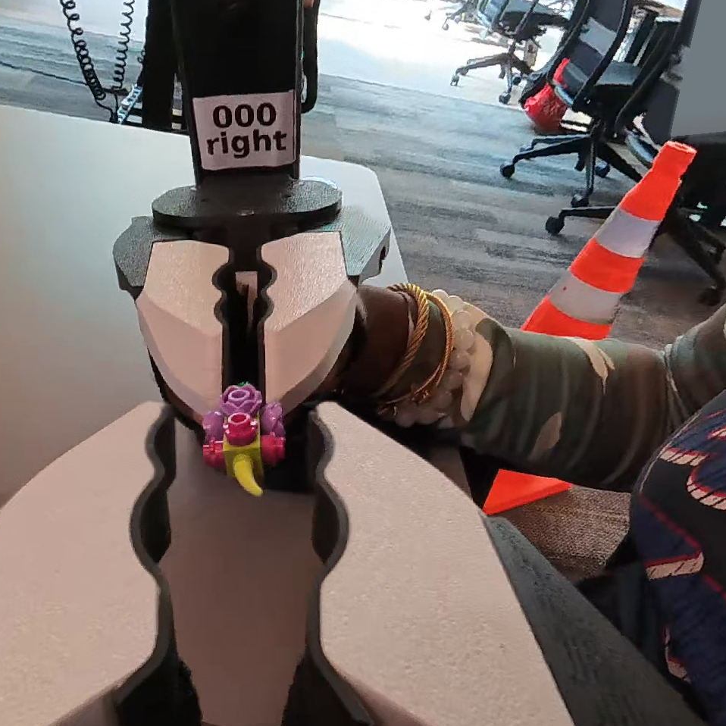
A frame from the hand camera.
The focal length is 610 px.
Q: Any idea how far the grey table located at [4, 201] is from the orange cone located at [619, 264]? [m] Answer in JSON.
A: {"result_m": 1.014}
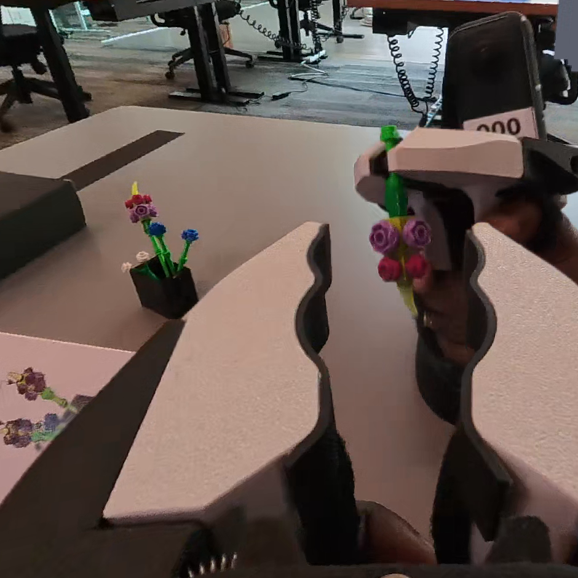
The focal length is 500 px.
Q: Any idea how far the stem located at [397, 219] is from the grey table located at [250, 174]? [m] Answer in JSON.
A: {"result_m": 0.470}
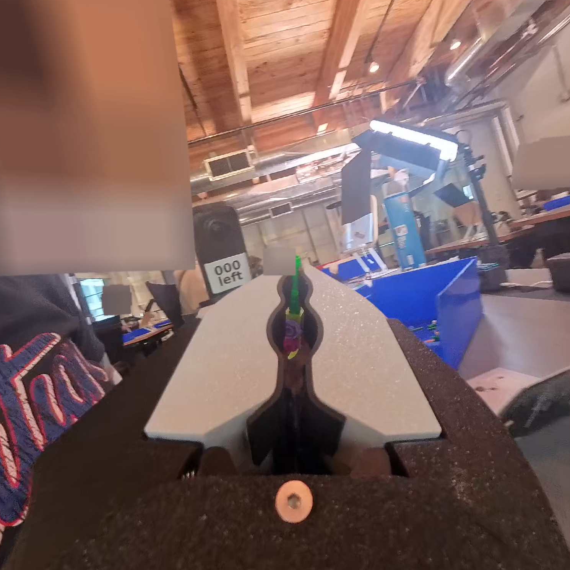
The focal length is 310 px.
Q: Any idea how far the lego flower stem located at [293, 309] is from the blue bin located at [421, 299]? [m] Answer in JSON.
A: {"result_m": 0.551}
